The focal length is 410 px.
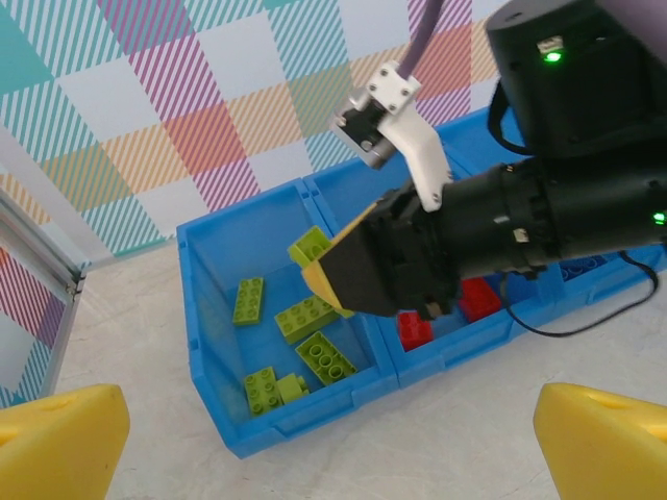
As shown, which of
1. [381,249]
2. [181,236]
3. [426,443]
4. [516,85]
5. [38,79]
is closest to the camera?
[516,85]

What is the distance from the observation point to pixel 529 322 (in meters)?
0.362

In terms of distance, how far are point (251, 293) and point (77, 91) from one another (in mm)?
326

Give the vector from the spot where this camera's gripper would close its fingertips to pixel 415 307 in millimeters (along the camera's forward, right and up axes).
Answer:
(139, 49, 3)

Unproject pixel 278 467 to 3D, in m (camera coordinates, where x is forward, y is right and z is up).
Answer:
(0.363, -0.044, -0.193)

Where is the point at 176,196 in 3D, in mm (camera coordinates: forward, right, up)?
(617, -228, 83)

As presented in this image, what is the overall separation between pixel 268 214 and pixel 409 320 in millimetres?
197

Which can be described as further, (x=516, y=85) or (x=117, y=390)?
(x=516, y=85)

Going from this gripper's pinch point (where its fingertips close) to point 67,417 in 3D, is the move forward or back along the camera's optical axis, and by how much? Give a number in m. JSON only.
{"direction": "back", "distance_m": 0.019}

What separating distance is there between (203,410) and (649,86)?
0.427 meters

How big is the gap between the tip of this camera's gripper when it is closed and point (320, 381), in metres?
0.329

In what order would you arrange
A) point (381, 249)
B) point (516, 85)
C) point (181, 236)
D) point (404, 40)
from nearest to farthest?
point (516, 85)
point (381, 249)
point (181, 236)
point (404, 40)

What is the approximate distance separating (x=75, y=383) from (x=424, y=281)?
45.6 centimetres

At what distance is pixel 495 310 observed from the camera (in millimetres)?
400

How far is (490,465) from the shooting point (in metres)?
0.328

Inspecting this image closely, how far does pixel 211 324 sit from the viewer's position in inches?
15.36

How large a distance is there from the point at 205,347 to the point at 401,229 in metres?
0.218

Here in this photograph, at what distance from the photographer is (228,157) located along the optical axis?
1.957ft

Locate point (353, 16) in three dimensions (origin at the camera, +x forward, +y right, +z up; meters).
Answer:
(0.511, 0.033, 0.297)

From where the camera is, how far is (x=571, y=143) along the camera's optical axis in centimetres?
16.6

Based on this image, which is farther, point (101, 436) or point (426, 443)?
point (426, 443)

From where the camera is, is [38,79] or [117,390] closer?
[117,390]

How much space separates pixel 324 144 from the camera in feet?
2.029

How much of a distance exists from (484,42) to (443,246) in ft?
1.585

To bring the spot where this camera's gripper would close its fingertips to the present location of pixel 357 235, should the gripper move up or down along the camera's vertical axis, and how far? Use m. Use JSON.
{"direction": "up", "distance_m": 0.044}

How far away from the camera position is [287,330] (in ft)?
1.424

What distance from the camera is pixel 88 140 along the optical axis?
1.755ft
